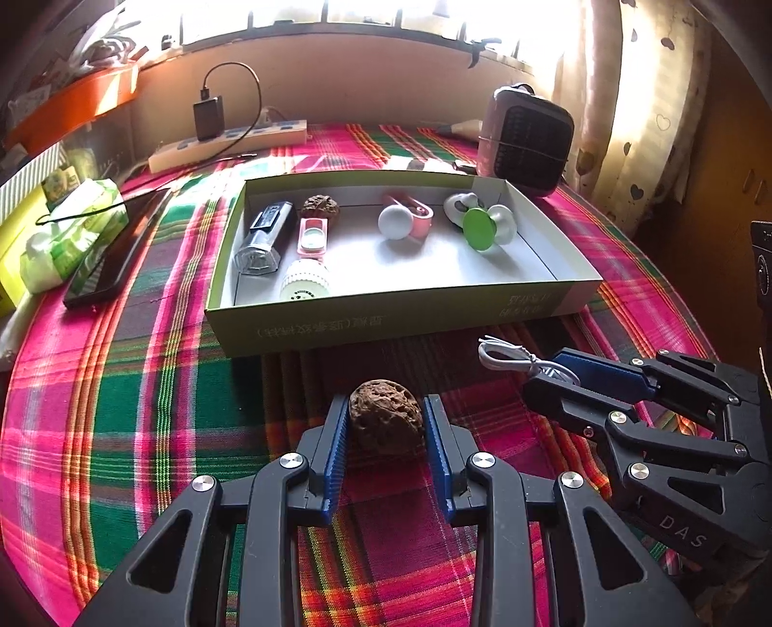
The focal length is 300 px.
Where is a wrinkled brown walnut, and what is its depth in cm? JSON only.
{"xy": [387, 421], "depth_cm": 10.1}
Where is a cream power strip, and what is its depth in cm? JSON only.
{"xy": [282, 133], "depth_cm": 33.3}
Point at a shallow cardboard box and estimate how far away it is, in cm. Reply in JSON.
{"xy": [540, 264], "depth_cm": 22.2}
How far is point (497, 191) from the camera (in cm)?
25.7
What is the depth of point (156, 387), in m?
0.121
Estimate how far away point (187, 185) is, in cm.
26.1
